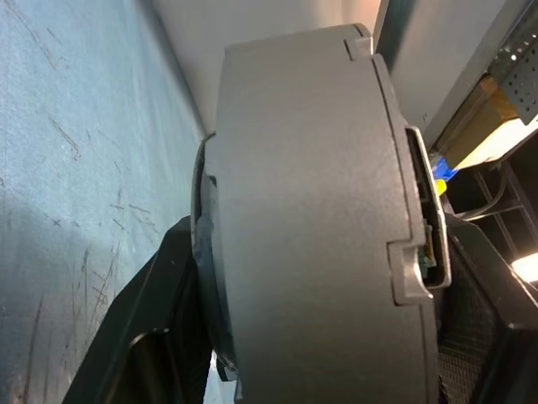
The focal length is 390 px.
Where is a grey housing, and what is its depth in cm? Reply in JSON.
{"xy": [308, 219], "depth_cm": 6.3}
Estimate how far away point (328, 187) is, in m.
0.064
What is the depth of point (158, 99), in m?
0.445
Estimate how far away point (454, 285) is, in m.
0.072
